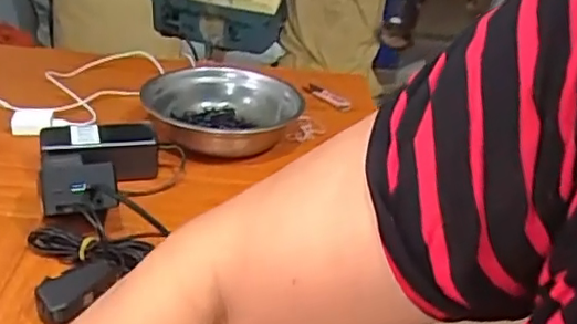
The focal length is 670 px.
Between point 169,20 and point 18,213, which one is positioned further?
point 169,20

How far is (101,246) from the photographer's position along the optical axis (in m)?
0.59

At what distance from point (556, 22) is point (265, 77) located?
0.67 meters

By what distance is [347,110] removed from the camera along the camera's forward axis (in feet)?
3.10

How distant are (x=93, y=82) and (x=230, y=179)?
0.38 meters

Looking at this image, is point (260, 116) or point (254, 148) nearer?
point (254, 148)

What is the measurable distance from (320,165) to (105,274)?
332 millimetres

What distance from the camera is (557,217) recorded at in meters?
0.22

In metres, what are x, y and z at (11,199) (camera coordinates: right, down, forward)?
(-0.292, 0.039, 0.677)

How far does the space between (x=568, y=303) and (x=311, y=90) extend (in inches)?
31.96

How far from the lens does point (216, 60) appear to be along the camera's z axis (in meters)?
1.31

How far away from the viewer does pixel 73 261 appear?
587 mm

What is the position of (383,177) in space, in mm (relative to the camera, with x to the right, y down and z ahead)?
(34, 6, 250)

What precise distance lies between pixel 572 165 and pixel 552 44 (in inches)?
1.46

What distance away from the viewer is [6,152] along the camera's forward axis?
0.78 metres

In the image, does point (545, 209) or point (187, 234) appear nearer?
point (545, 209)

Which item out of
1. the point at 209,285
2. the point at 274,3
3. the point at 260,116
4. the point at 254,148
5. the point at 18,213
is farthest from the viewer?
the point at 274,3

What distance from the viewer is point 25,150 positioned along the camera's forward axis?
79.6 centimetres

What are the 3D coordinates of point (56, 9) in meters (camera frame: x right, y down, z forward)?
(-0.734, -0.484, 2.077)

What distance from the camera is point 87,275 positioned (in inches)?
21.27

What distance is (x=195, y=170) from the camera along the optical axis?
2.497 feet

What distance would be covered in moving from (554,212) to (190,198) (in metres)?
0.53

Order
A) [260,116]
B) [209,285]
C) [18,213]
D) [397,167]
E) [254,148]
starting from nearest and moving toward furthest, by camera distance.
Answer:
[397,167], [209,285], [18,213], [254,148], [260,116]
